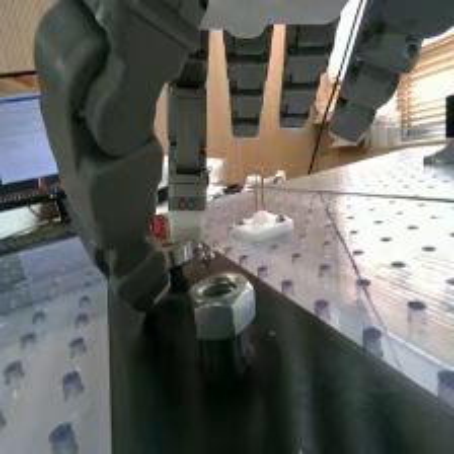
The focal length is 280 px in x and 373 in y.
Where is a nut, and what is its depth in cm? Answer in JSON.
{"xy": [223, 303], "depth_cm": 7.7}
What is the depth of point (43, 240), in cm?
74.9
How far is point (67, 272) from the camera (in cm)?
23.8
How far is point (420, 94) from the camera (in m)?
2.41
